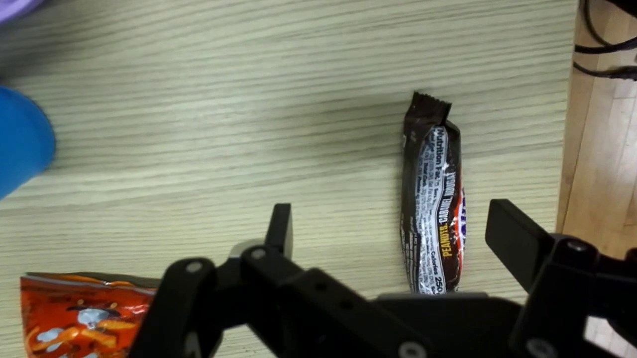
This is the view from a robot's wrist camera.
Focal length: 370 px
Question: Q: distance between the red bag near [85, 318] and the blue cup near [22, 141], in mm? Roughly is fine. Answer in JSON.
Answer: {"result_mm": 110}

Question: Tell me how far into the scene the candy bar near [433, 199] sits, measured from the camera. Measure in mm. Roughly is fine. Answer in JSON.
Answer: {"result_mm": 204}

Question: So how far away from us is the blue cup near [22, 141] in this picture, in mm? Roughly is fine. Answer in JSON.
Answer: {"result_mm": 183}

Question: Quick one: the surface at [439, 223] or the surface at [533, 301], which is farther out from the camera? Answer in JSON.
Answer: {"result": "surface at [439, 223]"}

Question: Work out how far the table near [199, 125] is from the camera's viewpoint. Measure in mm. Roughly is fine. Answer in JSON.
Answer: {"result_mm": 214}

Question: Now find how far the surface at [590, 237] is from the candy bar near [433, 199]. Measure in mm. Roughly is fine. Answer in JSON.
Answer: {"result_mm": 1130}

